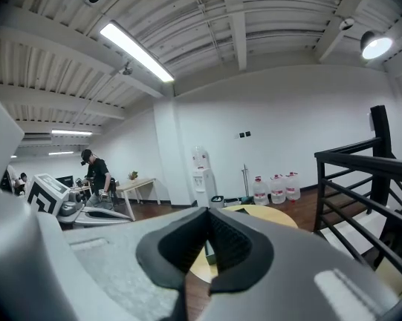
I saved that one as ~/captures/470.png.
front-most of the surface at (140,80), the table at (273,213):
the table at (273,213)
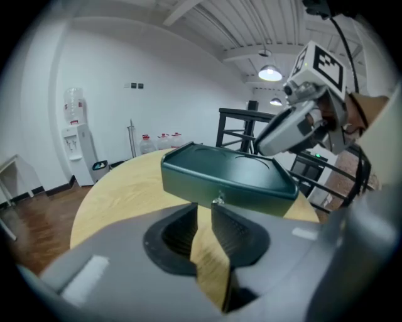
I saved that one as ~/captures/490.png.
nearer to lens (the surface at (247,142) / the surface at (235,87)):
the surface at (247,142)
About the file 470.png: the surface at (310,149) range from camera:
1.51 m
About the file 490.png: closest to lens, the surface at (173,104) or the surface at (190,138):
the surface at (173,104)
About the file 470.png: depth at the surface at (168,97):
2.15 m
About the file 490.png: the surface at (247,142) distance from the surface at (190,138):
1.31 m
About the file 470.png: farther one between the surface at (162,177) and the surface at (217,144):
the surface at (162,177)
